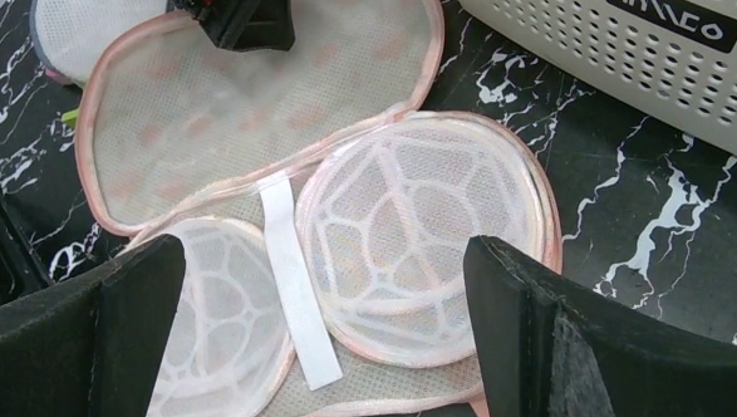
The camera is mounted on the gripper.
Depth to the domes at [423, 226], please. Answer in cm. 31.8 cm
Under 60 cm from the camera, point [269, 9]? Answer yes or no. Yes
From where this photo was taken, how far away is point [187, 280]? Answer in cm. 37.1 cm
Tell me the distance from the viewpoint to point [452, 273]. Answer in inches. 12.1 in
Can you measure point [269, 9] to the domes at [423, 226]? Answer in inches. 7.7 in
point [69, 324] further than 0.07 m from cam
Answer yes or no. Yes
